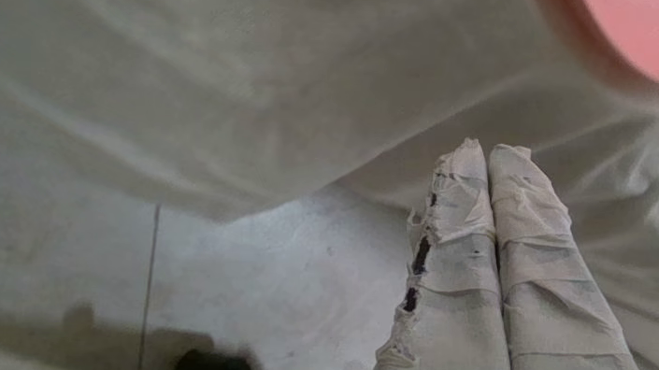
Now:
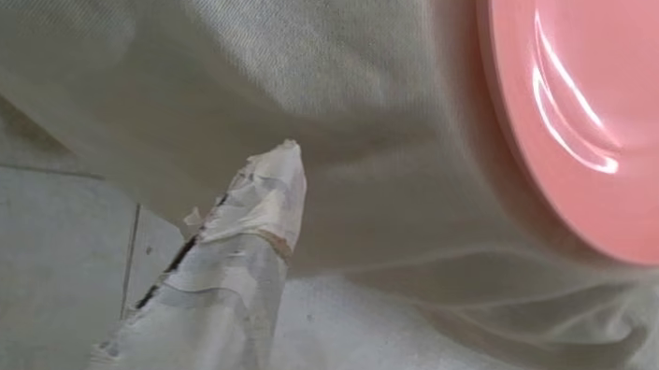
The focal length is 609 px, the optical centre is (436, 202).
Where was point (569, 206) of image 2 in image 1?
[604, 19]
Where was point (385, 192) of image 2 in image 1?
[444, 18]
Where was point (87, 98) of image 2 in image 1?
out of view
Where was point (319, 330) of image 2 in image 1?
[338, 262]
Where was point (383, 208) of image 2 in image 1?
[441, 37]
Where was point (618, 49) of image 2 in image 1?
out of view
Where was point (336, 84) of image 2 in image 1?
out of view
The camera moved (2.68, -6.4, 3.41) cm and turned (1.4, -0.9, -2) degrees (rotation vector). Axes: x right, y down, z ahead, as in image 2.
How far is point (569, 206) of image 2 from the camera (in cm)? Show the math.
Match in image 1: (604, 19)
Lens distortion: small
With the camera's turn undone = (604, 19) rotated by (-1.4, 0.9, 2) degrees = (619, 40)
Parallax in y = 40 − 206 = -166 px
Pixels from centre = 40 − 202 = -162 px
Depth = (focal length × move down − pixels from centre × move ahead) / parallax = (609 × (-6.4) − (-162) × 3.41) / (-166) = (-3897.6 − (-552.42)) / (-166) = -3345.18 / (-166) = 20.2 cm
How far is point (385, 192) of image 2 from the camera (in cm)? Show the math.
Match in image 1: (444, 18)
Lens distortion: small
With the camera's turn undone = (444, 18) rotated by (-1.4, 0.9, 2) degrees = (460, 35)
Parallax in y = 35 − 192 = -157 px
Pixels from centre = 35 − 202 = -167 px
Depth = (focal length × move down − pixels from centre × move ahead) / parallax = (609 × (-6.4) − (-167) × 3.41) / (-157) = (-3897.6 − (-569.47)) / (-157) = -3328.13 / (-157) = 21.2 cm
